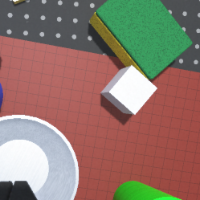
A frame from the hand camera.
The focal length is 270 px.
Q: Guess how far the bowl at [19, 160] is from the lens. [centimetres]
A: ~29.2 centimetres
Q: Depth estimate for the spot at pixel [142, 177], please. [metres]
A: ~0.332 metres
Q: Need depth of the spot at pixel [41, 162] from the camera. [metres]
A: ~0.298 metres
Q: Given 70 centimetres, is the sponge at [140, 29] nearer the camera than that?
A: yes
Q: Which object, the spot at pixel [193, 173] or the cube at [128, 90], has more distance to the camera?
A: the spot at pixel [193, 173]
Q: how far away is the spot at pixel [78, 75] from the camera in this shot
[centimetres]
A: ~31.3 centimetres
